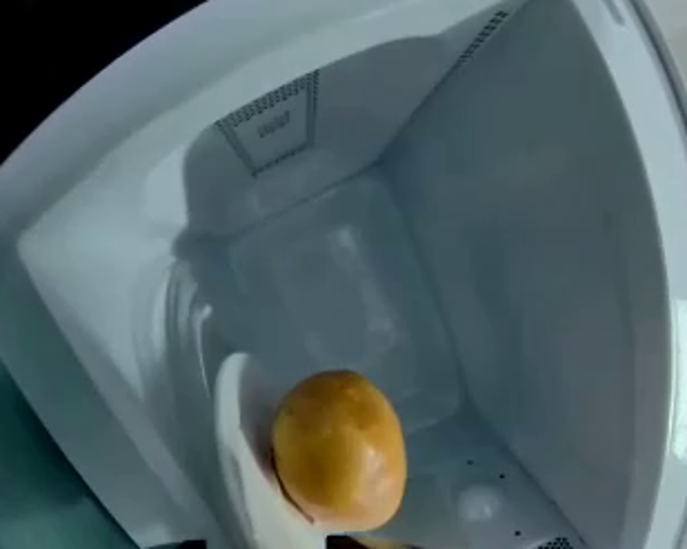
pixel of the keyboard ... Not in the image.
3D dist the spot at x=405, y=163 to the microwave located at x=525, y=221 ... 4.6 inches.
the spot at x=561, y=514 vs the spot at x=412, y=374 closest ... The spot at x=561, y=514.
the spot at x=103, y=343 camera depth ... 3.3 inches.
